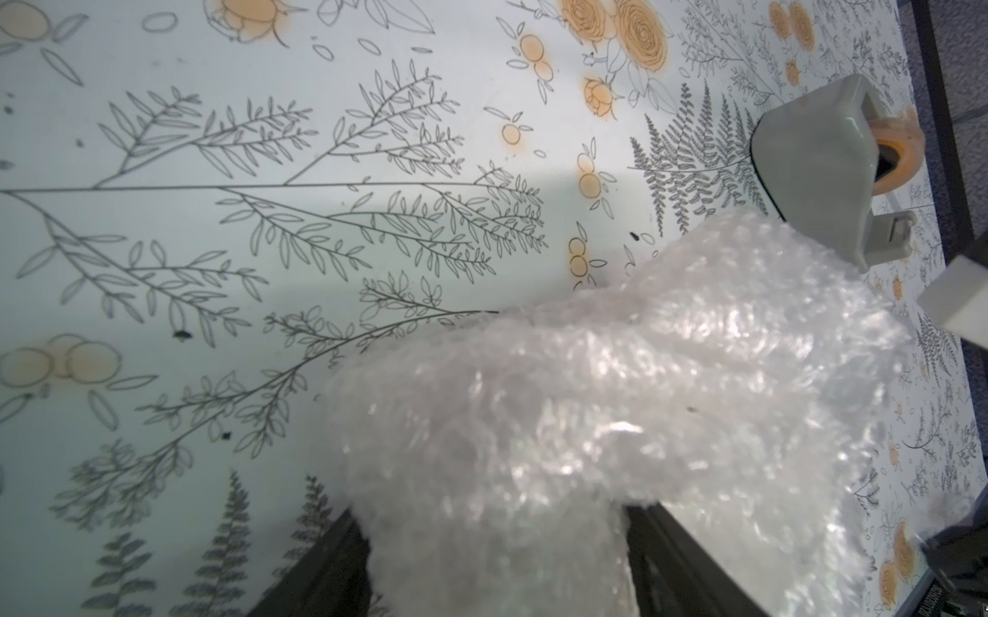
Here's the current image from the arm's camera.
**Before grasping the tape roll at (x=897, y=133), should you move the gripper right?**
yes

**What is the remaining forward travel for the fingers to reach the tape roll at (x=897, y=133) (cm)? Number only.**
15.3

